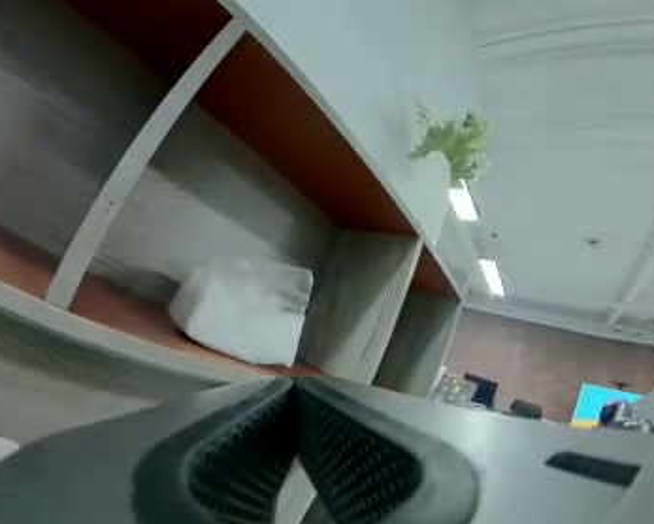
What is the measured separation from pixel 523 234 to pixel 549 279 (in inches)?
49.60

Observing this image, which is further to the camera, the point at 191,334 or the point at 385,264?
the point at 385,264

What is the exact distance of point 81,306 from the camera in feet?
0.406

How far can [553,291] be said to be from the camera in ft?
12.524

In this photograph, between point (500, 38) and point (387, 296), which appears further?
point (500, 38)

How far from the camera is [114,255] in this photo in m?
0.218

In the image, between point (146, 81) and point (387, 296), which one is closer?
point (146, 81)

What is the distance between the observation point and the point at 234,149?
0.288m

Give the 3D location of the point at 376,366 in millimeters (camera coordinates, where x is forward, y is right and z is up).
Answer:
(321, 58, -121)

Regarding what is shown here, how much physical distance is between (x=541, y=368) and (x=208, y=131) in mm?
5489

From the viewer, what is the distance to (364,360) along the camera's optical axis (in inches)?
12.84

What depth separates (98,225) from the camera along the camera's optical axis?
0.360 feet

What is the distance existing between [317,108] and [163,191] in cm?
16.6

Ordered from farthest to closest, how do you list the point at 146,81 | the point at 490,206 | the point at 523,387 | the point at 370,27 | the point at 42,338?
1. the point at 523,387
2. the point at 490,206
3. the point at 370,27
4. the point at 146,81
5. the point at 42,338

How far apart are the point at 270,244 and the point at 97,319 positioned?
0.237 metres

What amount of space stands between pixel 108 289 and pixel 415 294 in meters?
0.536

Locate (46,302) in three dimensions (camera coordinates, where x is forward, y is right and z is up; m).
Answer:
(0.096, -0.131, -0.022)

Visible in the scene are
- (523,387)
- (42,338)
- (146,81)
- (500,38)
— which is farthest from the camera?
(523,387)

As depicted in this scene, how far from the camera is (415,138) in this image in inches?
22.40

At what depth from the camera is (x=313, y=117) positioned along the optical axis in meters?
0.212

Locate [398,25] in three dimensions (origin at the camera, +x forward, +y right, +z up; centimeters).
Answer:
(48.3, 16.5, 49.2)

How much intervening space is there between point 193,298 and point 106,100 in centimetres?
19.9

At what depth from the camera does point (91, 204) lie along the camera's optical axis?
7.73 inches
